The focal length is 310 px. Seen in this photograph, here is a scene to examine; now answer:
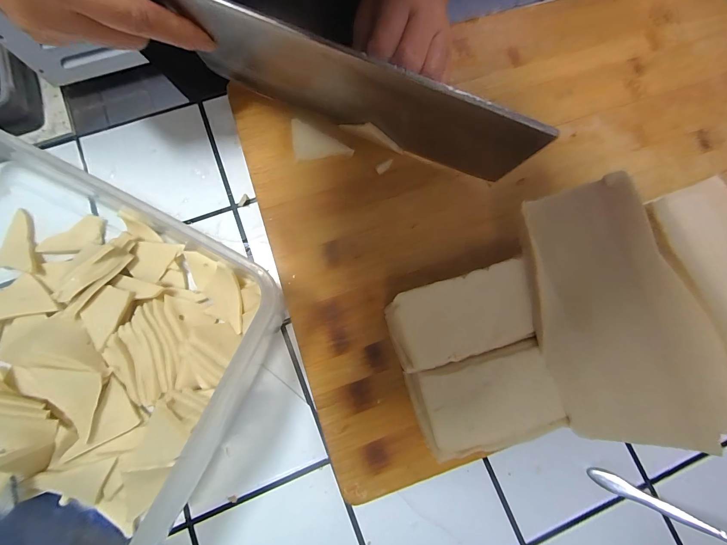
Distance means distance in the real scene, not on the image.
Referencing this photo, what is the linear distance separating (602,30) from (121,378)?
1.499ft

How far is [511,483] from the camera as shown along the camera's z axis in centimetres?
21.7

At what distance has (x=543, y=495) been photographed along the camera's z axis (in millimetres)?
217

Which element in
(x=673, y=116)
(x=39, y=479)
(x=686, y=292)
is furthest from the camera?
(x=673, y=116)

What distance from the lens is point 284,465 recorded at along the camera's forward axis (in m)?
0.216

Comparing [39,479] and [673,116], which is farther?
[673,116]

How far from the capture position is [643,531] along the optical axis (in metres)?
0.231

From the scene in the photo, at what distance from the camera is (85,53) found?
949 mm

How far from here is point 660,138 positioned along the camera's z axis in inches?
9.53

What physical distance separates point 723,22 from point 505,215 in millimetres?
270

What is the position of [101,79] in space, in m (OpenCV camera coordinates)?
(-0.875, -0.646, 1.044)

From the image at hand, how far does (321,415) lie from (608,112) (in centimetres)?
31.7

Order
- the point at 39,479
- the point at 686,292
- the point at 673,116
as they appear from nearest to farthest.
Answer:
the point at 686,292
the point at 39,479
the point at 673,116

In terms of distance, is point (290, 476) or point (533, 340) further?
point (290, 476)

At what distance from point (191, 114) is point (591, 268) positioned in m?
0.310

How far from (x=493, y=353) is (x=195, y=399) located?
18.2 cm

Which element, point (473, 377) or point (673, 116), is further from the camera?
point (673, 116)

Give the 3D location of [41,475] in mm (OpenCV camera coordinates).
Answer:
(-203, 128, 196)

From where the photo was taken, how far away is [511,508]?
0.706ft

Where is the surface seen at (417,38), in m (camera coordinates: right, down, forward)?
(0.033, -0.140, 0.188)

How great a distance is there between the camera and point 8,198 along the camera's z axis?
24.1 centimetres

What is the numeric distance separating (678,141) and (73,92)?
1519 millimetres

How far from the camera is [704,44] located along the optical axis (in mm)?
263
